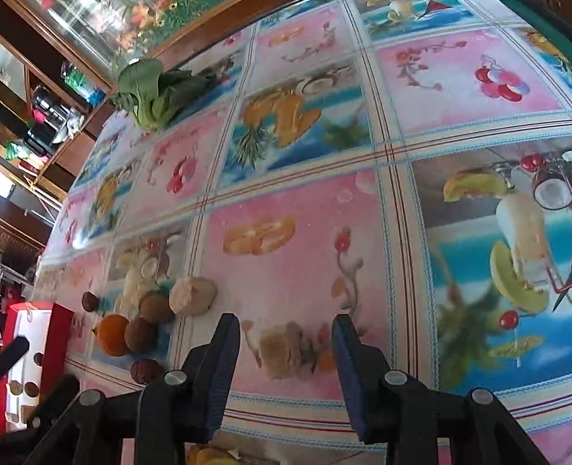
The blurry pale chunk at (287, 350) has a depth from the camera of 14.2 cm.
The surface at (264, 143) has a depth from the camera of 23.2 cm.
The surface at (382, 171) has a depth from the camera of 16.5 cm.
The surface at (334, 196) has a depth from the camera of 17.4 cm.
